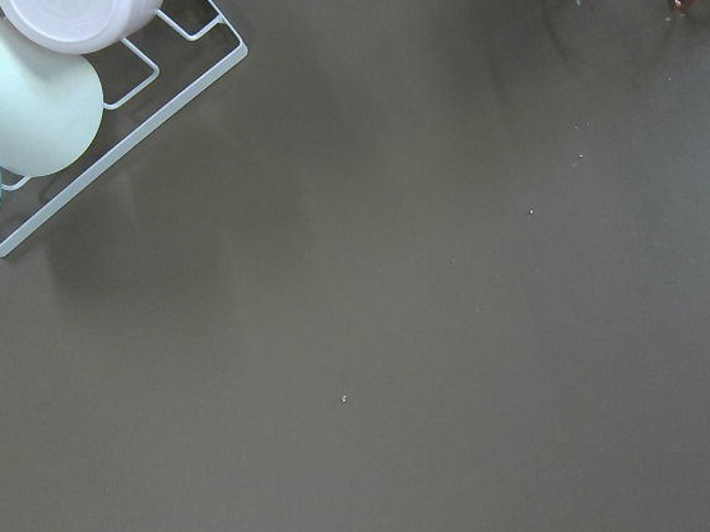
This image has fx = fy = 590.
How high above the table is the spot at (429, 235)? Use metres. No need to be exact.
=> ~0.00 metres
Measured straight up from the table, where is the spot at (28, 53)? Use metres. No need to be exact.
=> ~0.13 metres
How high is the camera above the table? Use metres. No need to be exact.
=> ~0.39 metres
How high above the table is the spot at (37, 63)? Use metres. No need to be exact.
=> ~0.13 metres
